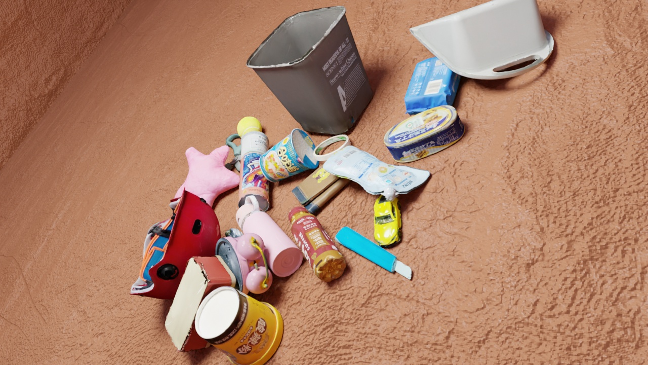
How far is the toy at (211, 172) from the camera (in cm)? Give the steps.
Edges: (182, 184), (238, 183)
True size ≈ 14.0 cm
Apparent size = sqrt((238 - 182)^2 + (184 - 183)^2) = 56 px
Focal length ≈ 460 px
Depth = focal length * true size / apparent size = 460 * 14.0 / 56 = 115.0 cm
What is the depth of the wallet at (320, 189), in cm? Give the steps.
Edges: (309, 212), (346, 179)
True size ≈ 10.4 cm
Apparent size = sqrt((346 - 309)^2 + (212 - 179)^2) = 50 px
Depth = focal length * true size / apparent size = 460 * 10.4 / 50 = 95.7 cm
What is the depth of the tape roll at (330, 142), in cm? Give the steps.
Edges: (314, 157), (348, 136)
True size ≈ 8.8 cm
Apparent size = sqrt((348 - 314)^2 + (157 - 136)^2) = 40 px
Depth = focal length * true size / apparent size = 460 * 8.8 / 40 = 101.2 cm
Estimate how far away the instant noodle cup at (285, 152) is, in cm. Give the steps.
Edges: (259, 164), (315, 144)
True size ≈ 13.1 cm
Apparent size = sqrt((315 - 259)^2 + (164 - 144)^2) = 59 px
Depth = focal length * true size / apparent size = 460 * 13.1 / 59 = 102.1 cm
